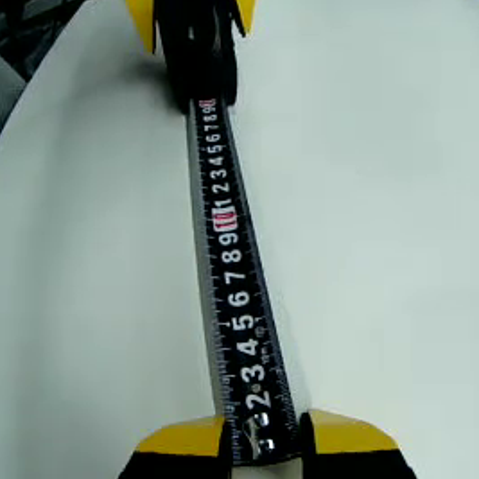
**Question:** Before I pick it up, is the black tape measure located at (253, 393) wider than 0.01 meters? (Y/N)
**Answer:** Y

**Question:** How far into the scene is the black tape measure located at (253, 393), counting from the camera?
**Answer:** Roughly 12 centimeters from the viewpoint.

